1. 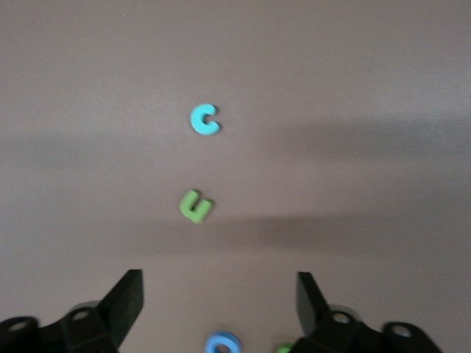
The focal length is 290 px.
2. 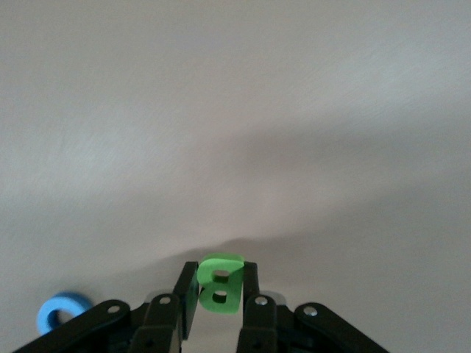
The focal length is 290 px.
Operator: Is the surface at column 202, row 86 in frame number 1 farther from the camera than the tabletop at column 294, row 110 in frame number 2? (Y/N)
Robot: Y.
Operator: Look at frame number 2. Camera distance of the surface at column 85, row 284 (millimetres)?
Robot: About 178 millimeters.
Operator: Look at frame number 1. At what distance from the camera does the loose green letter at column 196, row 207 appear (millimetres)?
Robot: About 260 millimeters.
